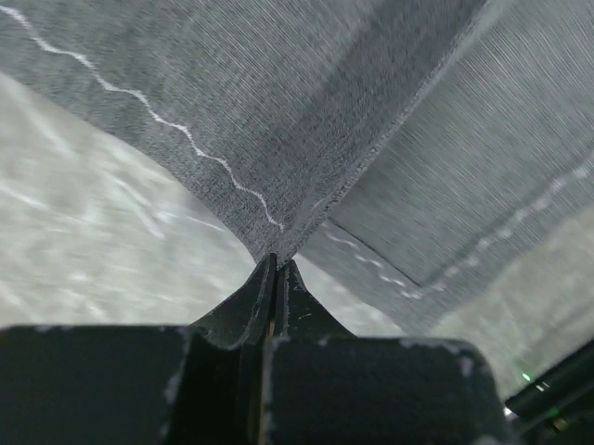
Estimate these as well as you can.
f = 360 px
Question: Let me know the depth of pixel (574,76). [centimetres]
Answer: About 16.1 centimetres from the camera.

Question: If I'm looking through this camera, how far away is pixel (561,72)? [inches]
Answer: 6.3 inches, roughly.

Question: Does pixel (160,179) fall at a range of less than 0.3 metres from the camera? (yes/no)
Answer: Yes.

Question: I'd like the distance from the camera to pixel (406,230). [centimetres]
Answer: Roughly 19.3 centimetres from the viewpoint.

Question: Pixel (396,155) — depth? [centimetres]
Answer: Somewhere near 17.5 centimetres.

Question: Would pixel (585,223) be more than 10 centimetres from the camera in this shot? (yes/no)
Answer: Yes.

